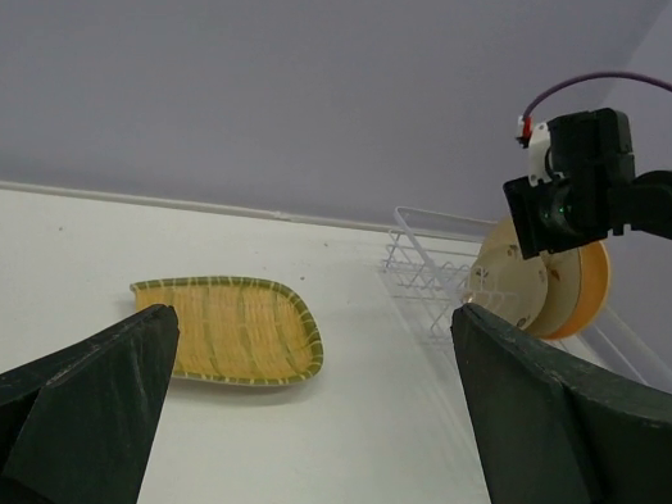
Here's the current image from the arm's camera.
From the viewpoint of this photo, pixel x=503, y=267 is 79 cm away.
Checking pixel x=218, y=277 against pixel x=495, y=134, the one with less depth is pixel x=218, y=277.
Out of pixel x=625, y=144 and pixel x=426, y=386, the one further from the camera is pixel x=426, y=386.
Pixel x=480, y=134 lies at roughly 92 cm from the camera.
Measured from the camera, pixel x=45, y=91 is 63 cm away.
